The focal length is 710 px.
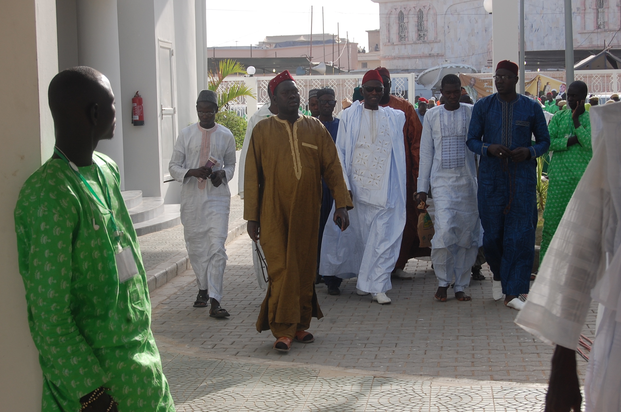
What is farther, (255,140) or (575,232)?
(255,140)

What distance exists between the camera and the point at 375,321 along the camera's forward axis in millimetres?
6281

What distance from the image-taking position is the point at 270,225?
5.39m

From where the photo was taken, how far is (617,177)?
205cm

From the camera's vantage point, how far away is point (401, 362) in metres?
5.05

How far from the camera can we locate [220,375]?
4.71 m

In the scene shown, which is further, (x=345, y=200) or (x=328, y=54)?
(x=328, y=54)

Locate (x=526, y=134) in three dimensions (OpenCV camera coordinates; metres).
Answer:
(1.96, -0.65, 6.42)

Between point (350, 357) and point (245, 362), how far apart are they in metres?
0.77

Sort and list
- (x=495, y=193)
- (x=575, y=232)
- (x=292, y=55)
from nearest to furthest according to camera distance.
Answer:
(x=575, y=232) < (x=495, y=193) < (x=292, y=55)

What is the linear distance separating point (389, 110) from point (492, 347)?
2829 mm

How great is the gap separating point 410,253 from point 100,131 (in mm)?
6265

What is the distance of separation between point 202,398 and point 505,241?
133 inches

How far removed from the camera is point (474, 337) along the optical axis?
563 cm

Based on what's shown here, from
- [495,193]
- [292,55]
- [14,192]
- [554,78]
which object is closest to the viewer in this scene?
[14,192]

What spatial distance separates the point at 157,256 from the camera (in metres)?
8.92

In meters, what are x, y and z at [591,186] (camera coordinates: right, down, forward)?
(0.83, -0.06, 2.09)

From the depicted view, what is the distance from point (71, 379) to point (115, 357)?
8.3 inches

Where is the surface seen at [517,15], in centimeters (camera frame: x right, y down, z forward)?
(381, -350, 1296)

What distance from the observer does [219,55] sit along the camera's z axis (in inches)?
2483

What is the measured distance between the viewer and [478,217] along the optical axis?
7.05 m

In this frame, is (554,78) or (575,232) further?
(554,78)

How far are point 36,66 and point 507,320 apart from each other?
4.65 meters
